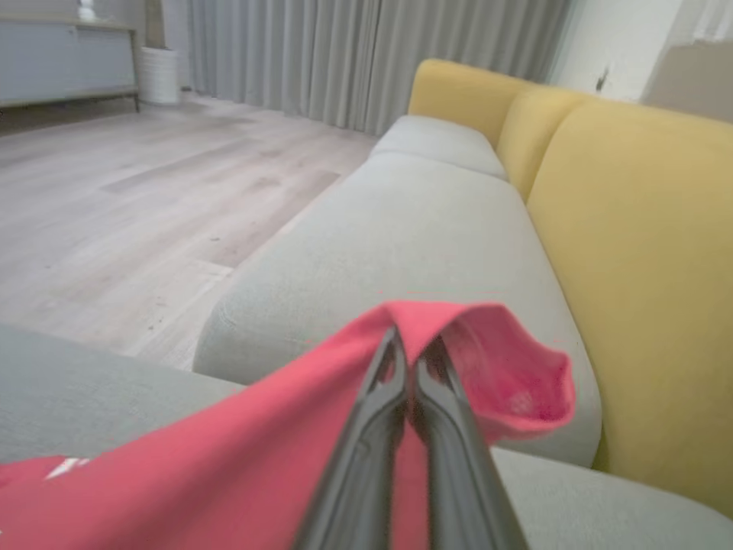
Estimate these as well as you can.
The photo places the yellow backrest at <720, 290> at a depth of 14.5 inches.
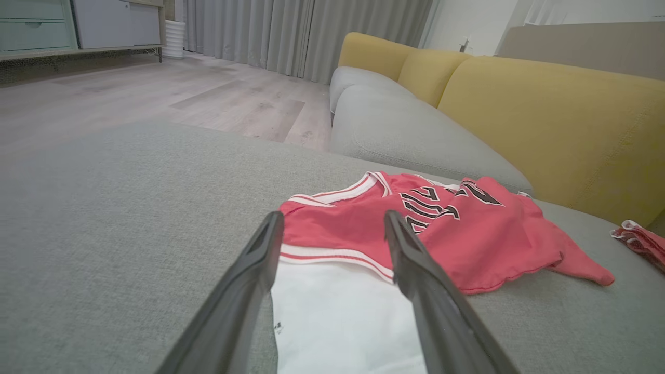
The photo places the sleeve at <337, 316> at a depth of 7.0 inches.
